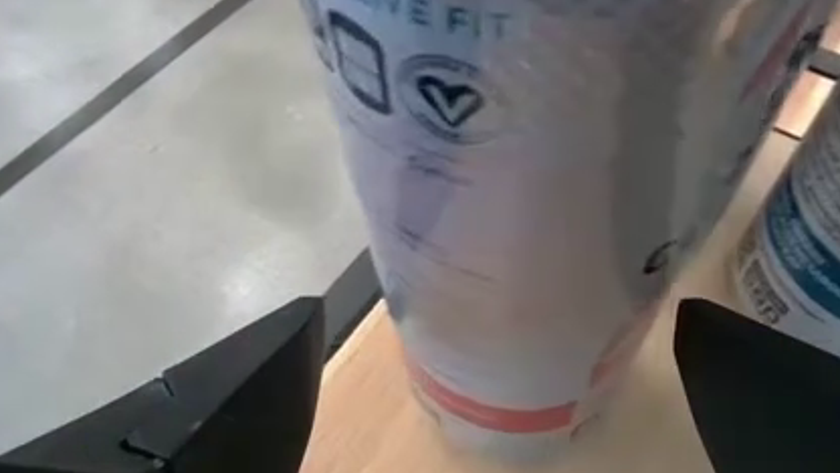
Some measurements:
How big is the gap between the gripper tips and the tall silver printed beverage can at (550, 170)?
The gap is 48 mm.
